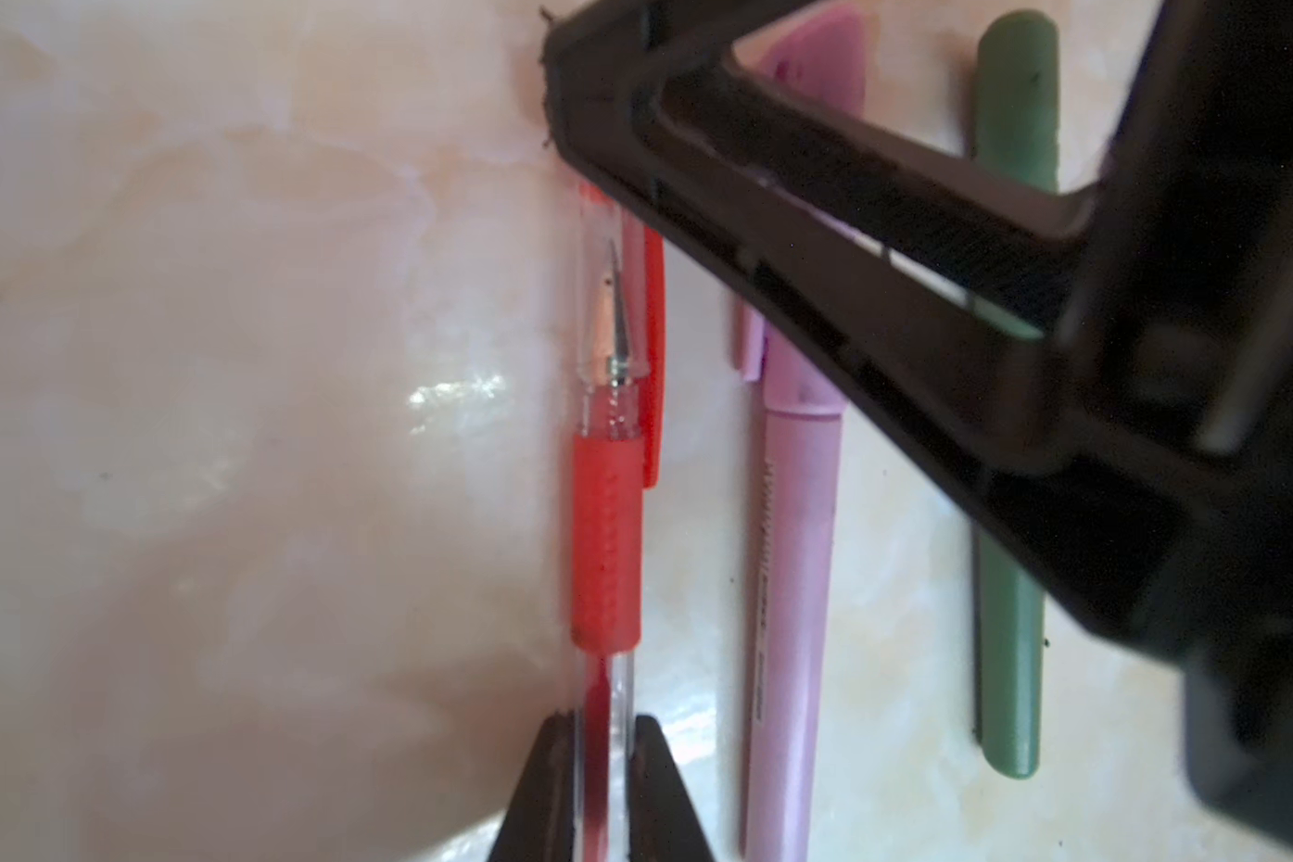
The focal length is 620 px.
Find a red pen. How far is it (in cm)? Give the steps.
Position in the image: (616, 443)
Edges: (571, 569), (641, 571)
Size in the image = √((641 − 571)² + (571 − 569)²) = 70 px
Actual size ≈ 1.0 cm
Distance from the camera = focal length × actual size / size in the image = 620 × 1.0 / 70 = 8.9 cm
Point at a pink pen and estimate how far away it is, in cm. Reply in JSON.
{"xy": [814, 420], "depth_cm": 9.8}
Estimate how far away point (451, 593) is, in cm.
9.0
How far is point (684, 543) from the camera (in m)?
0.104
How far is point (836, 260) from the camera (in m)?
0.064
